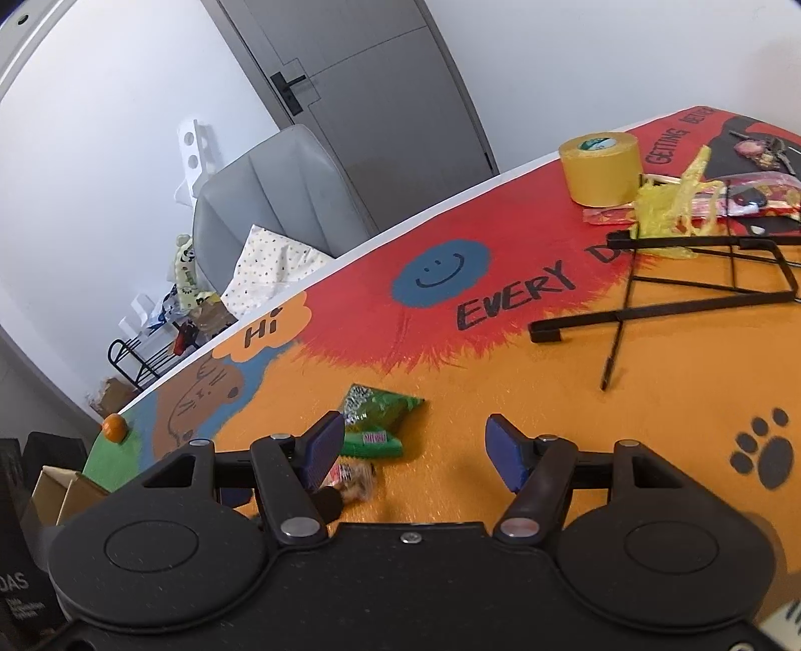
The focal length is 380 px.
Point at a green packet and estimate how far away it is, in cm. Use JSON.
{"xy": [374, 414], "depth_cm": 21.1}
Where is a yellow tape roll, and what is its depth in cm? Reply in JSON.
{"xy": [602, 166], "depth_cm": 27.2}
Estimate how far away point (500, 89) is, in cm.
121.8
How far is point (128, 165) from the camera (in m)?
1.352
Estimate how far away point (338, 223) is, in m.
0.866
